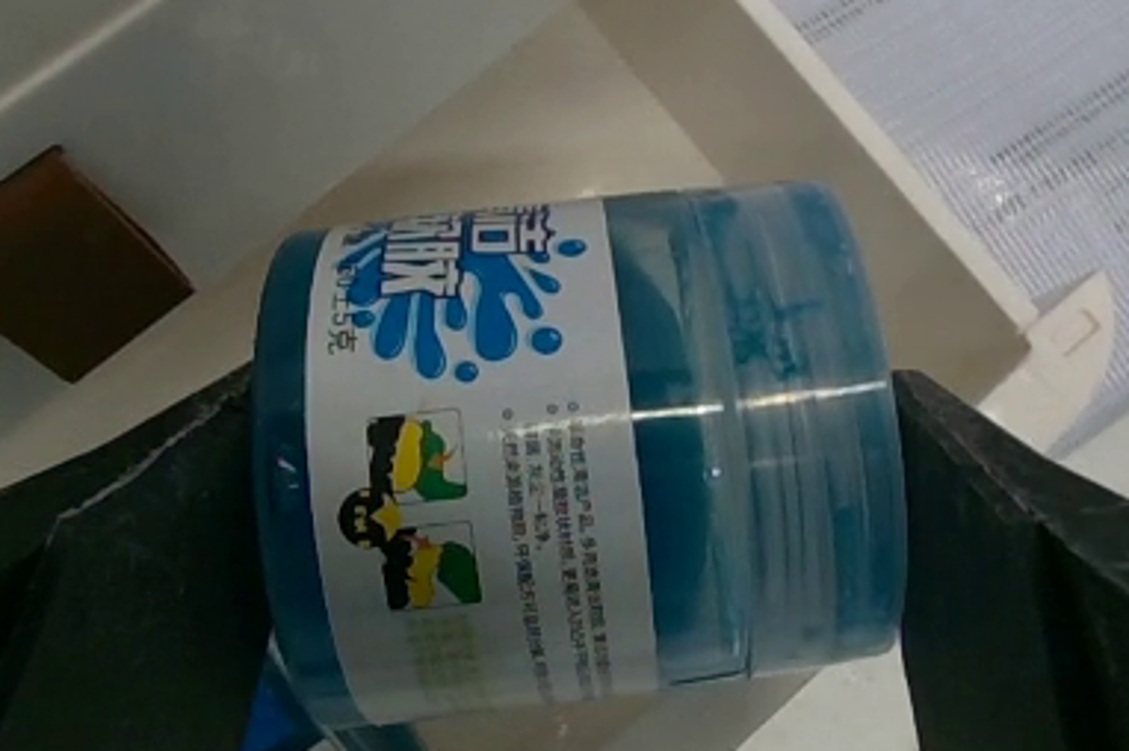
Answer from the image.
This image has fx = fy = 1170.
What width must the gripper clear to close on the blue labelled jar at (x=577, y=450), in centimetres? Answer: Roughly 6.3 centimeters
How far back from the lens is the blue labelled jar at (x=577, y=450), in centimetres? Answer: Roughly 11.2 centimeters
